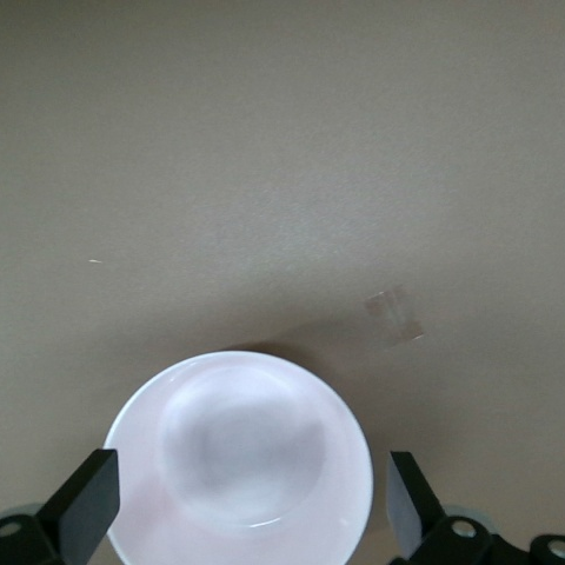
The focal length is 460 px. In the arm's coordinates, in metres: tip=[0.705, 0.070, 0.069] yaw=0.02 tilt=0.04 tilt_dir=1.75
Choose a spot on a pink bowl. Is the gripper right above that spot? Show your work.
Pink bowl: pixel (239, 457)
Where the gripper would land: (265, 399)
Offset right in the image ≈ -0.015 m
Offset up in the image ≈ -0.031 m
Image right, in the arm's axes = (cos(yaw), sin(yaw)) = (cos(0.02), sin(0.02)) = (1.000, 0.020)
Image up, in the arm's axes = (-sin(yaw), cos(yaw)) = (-0.020, 1.000)
Move = offset right × image right + offset up × image up = -0.015 × (1.000, 0.020) + (-0.031) × (-0.020, 1.000) = (-0.014, -0.031) m
Goal = tip + move = (0.705, 0.070) + (-0.014, -0.031) = (0.691, 0.039) m
Distance to move = √((-0.014)² + (-0.031)²) = 0.034 m
Lined up (within 0.02 m)? 0.034 ≥ 0.02, so no
